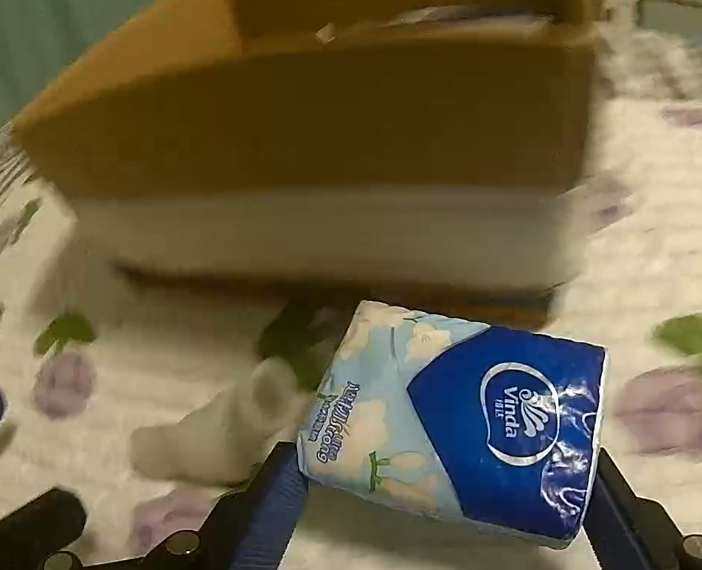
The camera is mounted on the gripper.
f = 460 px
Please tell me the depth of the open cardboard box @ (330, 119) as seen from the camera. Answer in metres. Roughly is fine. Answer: 0.11 meters.
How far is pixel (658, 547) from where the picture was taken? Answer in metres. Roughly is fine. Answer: 0.06 meters.
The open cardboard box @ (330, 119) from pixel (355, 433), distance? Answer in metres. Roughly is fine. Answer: 0.07 meters.
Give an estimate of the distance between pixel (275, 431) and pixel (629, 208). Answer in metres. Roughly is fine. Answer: 0.18 meters.
